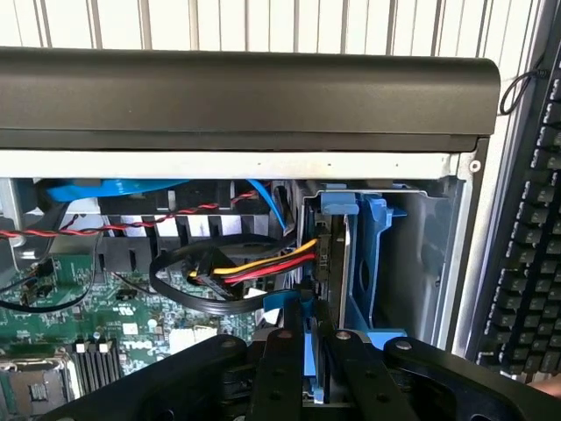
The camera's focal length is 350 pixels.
For the disk seen at (344, 262) versus the keyboard seen at (534, 220), closer to the camera is the disk.
The depth at point (500, 236) is 0.33 m.
Checking point (60, 320) against point (491, 408), the farther from the camera turns out to be point (60, 320).
Point (166, 58) lies at roughly 0.13 m from the camera.
Along the camera's viewing axis, point (527, 352) is 0.34 m out.
Point (209, 402) is at a depth of 0.09 m.
